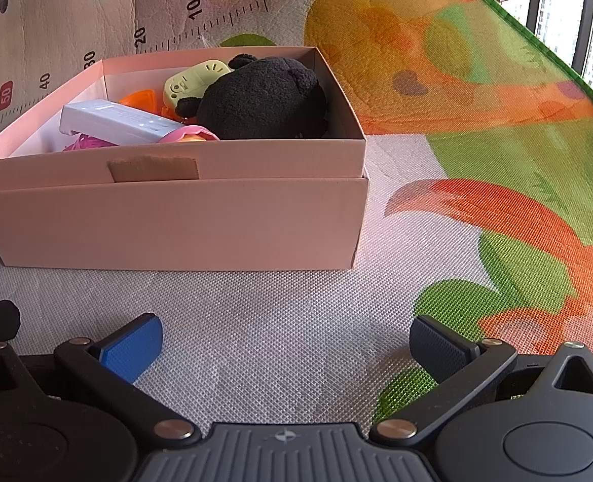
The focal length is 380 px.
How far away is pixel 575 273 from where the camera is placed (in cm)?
17.8

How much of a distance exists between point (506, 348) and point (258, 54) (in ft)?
0.919

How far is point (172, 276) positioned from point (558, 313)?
0.198m

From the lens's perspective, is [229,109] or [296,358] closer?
[296,358]

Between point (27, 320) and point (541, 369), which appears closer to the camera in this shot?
point (541, 369)

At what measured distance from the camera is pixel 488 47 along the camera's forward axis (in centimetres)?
32.0

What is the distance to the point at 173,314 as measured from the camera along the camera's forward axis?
6.17 inches

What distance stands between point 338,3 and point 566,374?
418 millimetres

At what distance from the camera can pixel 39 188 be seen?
0.455ft

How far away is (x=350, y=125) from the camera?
0.504ft

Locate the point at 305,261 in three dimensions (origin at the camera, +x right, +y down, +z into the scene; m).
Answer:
(0.004, 0.010, 0.173)

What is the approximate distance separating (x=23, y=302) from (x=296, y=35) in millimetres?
383

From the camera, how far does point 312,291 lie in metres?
0.169

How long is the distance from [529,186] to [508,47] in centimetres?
18.5

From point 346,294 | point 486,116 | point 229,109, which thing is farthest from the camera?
point 486,116

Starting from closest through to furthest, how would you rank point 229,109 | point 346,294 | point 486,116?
point 346,294
point 229,109
point 486,116

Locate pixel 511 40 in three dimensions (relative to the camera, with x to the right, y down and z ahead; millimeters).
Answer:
(236, -213, 312)

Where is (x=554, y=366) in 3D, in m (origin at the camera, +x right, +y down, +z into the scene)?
(0.062, 0.031, 0.070)

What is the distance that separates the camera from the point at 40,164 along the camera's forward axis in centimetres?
13.3

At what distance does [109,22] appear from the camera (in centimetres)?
45.1

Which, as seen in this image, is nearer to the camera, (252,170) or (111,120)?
(252,170)

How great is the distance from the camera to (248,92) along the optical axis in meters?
0.203

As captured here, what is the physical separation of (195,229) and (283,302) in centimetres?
5.0
